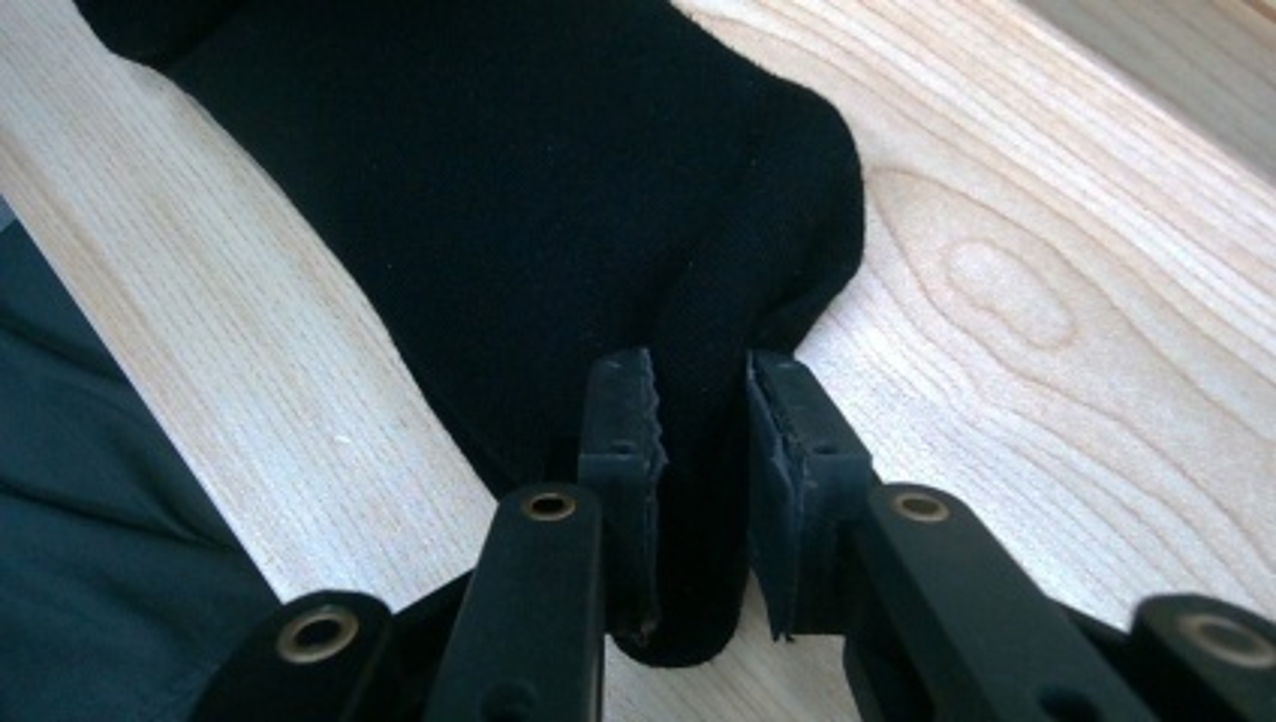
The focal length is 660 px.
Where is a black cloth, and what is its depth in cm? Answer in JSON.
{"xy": [573, 188], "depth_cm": 10.1}
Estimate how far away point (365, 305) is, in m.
0.125
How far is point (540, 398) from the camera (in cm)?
9.7
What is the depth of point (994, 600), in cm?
5.3
